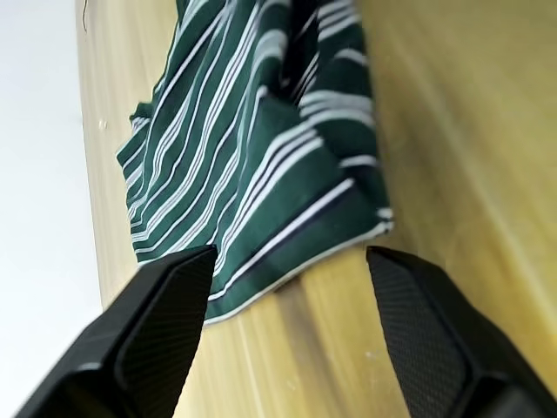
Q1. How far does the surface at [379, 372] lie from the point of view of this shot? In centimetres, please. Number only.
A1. 9.5

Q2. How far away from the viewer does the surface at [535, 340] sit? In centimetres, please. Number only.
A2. 6.5

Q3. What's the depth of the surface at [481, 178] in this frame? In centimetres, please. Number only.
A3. 7.2

